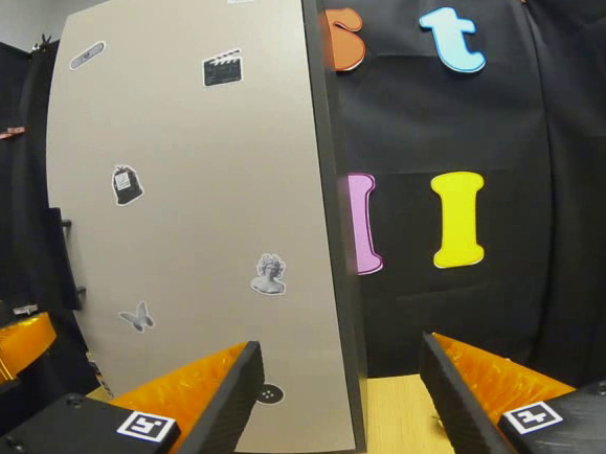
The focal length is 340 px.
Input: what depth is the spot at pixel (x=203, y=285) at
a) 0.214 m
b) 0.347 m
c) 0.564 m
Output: b
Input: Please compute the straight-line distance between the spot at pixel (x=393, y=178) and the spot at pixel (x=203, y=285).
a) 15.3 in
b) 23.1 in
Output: b
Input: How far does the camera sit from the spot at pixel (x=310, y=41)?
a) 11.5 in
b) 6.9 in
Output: a
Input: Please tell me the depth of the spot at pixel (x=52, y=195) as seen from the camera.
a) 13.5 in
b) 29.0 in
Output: a
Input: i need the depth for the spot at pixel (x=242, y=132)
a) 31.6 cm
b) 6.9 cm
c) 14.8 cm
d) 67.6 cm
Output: a
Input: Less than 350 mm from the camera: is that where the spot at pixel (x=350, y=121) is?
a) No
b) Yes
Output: a
